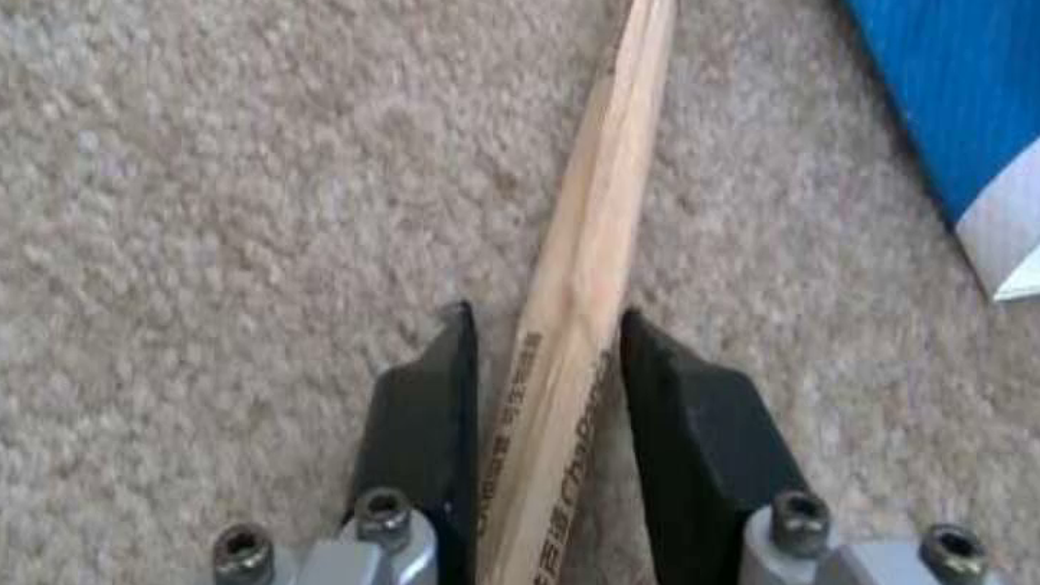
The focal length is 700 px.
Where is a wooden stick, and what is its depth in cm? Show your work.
Position in the image: (543, 434)
Endpoints: (517, 327), (611, 350)
Apparent size = sqrt((611 - 517)^2 + (350 - 327)^2) = 97 px
Physical size ≈ 1.7 cm
Distance from the camera = focal length * physical size / apparent size = 700 * 1.7 / 97 = 12.3 cm
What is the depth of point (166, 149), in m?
0.129
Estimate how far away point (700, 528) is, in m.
0.091
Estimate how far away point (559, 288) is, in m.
0.126
